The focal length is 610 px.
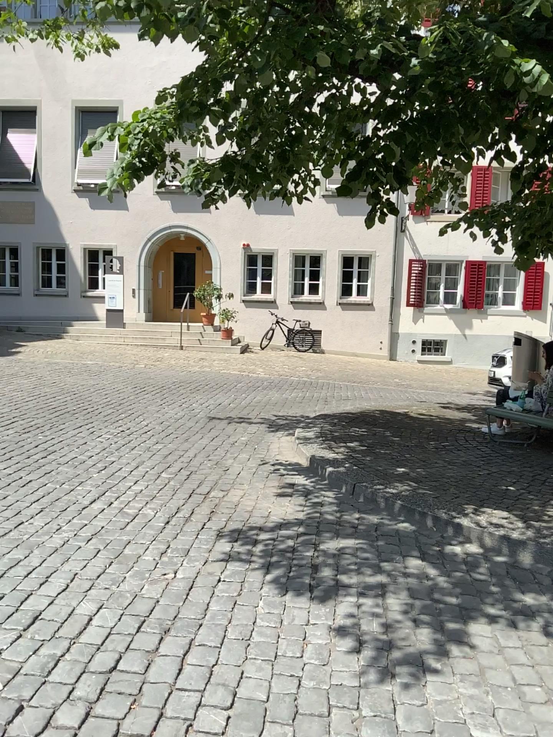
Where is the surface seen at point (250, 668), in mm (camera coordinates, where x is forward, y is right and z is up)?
(2479, -109, -1217)

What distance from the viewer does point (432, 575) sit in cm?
337

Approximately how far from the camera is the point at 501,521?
162 inches

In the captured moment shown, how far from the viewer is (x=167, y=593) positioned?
10.1 feet

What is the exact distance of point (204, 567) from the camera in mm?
3389

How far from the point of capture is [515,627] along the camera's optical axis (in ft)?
9.41

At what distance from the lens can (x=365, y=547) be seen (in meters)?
3.74

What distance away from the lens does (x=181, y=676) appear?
7.89ft

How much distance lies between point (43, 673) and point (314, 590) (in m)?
1.35

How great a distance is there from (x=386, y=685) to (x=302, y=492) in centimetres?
231

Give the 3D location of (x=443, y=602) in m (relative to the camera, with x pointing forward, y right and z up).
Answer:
(3.09, 0.83, -1.18)

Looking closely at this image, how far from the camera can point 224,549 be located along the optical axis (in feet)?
11.9

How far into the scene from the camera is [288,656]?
2568 mm

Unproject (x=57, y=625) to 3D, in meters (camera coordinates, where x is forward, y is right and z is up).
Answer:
(2.72, -0.97, -1.14)
